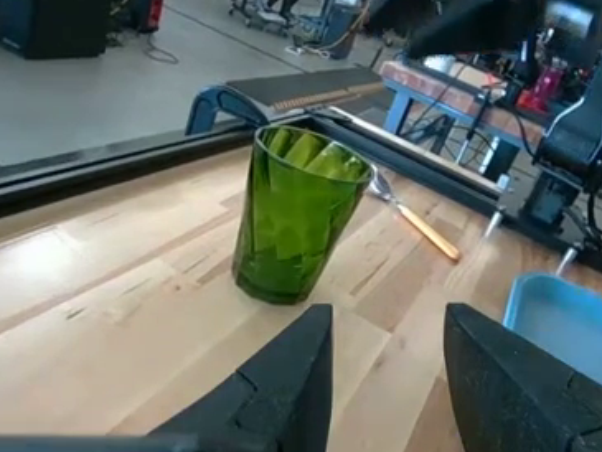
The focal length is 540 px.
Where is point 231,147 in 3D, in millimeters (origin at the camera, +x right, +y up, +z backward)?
(-81, 93, -651)

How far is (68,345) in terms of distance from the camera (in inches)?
12.38

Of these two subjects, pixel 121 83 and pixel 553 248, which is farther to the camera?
pixel 121 83

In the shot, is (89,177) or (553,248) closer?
(89,177)

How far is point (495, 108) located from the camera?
1.686 metres

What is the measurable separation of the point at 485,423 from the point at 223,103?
25.47 inches

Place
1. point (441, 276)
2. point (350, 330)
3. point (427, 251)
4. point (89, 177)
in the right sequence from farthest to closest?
point (427, 251), point (441, 276), point (89, 177), point (350, 330)

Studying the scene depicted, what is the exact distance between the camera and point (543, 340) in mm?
481

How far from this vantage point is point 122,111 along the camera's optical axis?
301.5 cm

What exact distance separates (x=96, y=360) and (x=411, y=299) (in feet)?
0.884

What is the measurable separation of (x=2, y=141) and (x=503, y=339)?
258.2cm

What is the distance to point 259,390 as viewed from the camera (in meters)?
0.069

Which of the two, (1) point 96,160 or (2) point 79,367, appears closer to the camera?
(2) point 79,367

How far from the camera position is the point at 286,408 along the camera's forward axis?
6.4 centimetres

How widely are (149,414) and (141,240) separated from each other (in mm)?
171

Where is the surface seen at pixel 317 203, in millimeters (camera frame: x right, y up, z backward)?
(12, 15, -367)

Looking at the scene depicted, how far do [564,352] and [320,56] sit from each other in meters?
5.885

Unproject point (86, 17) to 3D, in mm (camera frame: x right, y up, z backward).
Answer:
(-1313, 1285, -3422)

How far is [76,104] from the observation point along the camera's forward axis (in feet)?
9.477

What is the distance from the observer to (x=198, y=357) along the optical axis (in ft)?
1.101

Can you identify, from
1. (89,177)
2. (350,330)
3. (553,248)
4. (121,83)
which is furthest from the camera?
(121,83)

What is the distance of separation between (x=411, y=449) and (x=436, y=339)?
12.9cm

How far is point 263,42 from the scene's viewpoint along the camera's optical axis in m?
5.648
